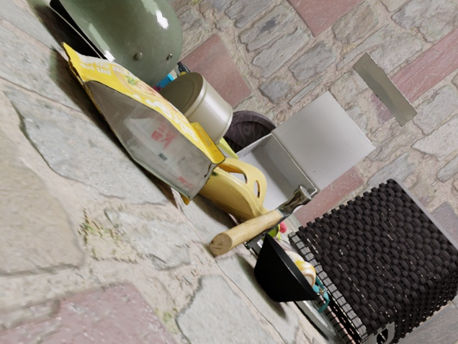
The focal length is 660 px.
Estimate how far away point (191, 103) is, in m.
0.99
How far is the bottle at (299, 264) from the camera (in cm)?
109.5
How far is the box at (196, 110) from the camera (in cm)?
125.4
